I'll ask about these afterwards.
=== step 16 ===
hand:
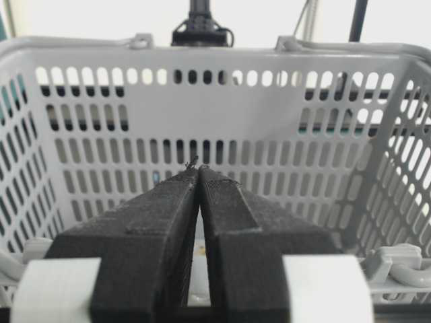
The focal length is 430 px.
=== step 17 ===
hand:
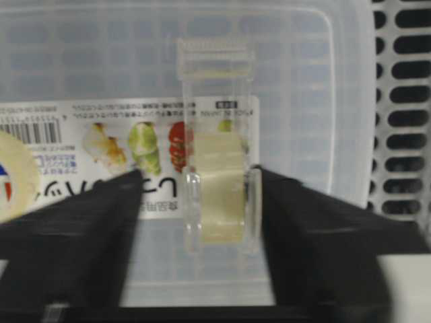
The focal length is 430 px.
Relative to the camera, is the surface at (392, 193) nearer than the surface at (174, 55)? no
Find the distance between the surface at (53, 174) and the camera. Roughly 18.1 centimeters from the viewpoint.
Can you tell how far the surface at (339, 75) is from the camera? Estimated at 17.5 centimeters.
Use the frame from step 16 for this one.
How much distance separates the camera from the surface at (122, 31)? Somewhere near 101.3 centimeters.
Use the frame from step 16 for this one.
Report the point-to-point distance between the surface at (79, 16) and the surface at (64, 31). I get 5.6 centimeters.
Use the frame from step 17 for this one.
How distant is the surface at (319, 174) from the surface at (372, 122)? My estimate is 3.1 centimeters.
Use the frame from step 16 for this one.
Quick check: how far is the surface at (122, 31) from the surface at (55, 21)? Approximately 16.1 centimeters.
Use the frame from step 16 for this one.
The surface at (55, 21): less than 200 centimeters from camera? yes
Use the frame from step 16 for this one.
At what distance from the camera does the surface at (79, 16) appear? I'd estimate 100.4 centimeters.
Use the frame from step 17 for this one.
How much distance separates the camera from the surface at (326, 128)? 18.3 centimeters, roughly.
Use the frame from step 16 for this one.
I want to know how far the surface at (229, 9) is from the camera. Maybe 97.0 centimeters.
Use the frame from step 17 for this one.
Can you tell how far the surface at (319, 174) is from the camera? 19.0 centimeters or so.
